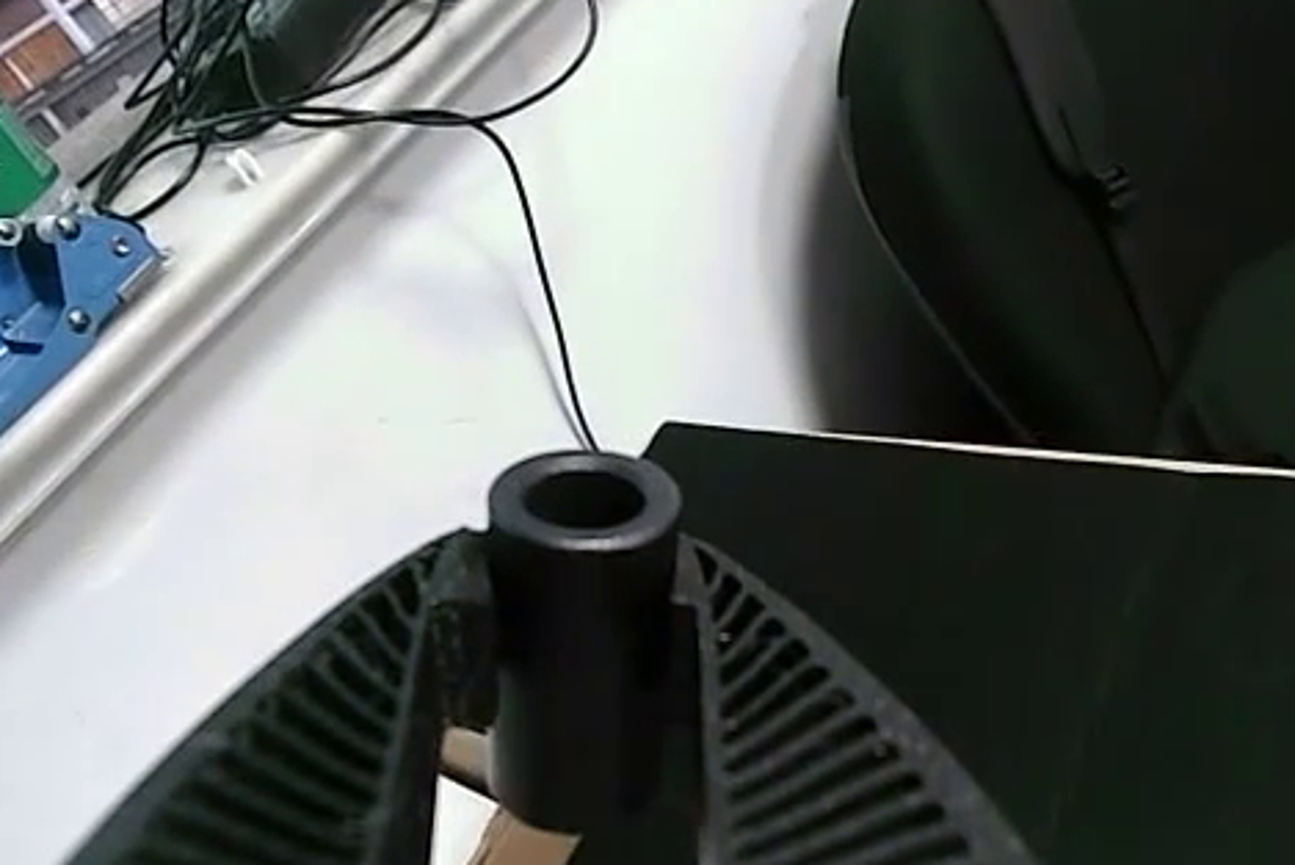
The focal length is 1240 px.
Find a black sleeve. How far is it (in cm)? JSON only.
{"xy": [586, 675], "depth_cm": 12.6}
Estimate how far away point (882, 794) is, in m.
0.09
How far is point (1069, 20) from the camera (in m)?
0.75
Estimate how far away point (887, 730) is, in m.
0.10
